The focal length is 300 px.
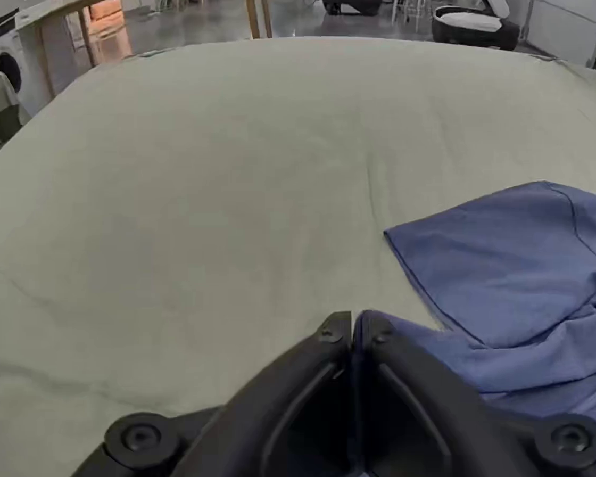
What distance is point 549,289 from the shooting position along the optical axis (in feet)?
0.611

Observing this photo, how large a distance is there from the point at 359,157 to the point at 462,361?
0.258 m

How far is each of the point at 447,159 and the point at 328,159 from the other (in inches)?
5.78

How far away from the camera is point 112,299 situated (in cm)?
25.0

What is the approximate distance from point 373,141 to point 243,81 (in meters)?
0.326

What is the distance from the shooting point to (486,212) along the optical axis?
9.97 inches

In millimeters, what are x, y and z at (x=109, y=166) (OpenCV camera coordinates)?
(-281, -91, 388)

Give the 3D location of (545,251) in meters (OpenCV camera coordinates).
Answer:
(0.221, 0.022, 0.212)

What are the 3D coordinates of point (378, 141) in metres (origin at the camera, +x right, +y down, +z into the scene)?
(0.100, -0.122, 0.359)

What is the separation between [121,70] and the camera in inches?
28.23

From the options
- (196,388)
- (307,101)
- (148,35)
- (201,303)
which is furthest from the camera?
(148,35)

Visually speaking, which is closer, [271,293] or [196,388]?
[196,388]

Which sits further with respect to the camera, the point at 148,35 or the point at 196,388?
the point at 148,35

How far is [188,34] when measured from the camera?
10.094 ft

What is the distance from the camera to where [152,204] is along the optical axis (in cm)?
32.6

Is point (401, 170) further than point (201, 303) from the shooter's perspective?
Yes

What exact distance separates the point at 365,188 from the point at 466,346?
19.3cm

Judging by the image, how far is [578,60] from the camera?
1.484 meters

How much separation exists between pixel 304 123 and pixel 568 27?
3.038m

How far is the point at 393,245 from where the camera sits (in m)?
0.254

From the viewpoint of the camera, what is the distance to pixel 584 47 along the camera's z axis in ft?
4.471

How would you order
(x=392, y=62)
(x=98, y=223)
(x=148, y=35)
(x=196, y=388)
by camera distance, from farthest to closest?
1. (x=148, y=35)
2. (x=392, y=62)
3. (x=98, y=223)
4. (x=196, y=388)

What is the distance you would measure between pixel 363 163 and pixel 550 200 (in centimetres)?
21.6
